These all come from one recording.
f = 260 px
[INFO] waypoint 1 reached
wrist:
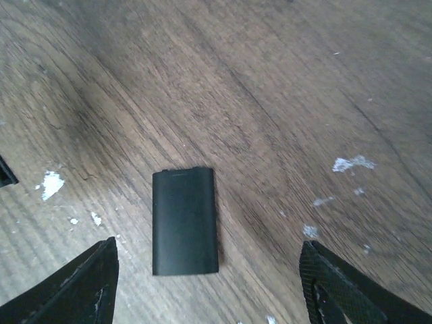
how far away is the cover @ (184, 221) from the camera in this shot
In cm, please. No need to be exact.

16

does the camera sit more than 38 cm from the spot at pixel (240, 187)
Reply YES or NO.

NO.

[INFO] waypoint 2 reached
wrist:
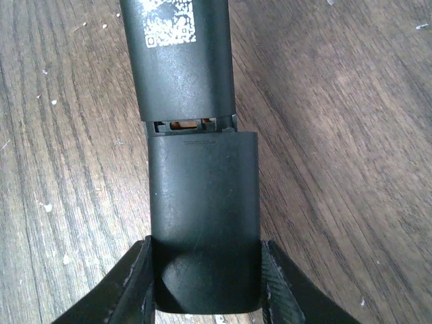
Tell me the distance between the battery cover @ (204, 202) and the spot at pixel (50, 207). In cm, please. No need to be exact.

12

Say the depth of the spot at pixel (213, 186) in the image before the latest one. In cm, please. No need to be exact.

16

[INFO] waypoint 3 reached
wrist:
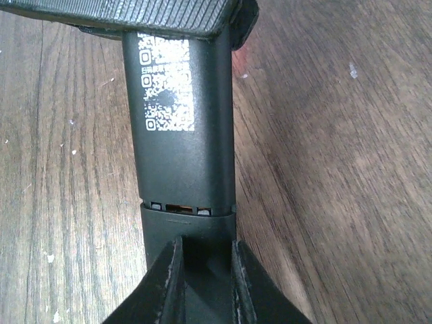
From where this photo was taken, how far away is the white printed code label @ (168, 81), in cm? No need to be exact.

8

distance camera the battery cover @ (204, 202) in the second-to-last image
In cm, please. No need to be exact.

9

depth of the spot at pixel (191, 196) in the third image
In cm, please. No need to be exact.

9

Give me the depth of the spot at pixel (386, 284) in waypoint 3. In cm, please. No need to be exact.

10

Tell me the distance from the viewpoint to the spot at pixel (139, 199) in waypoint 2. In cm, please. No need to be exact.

14

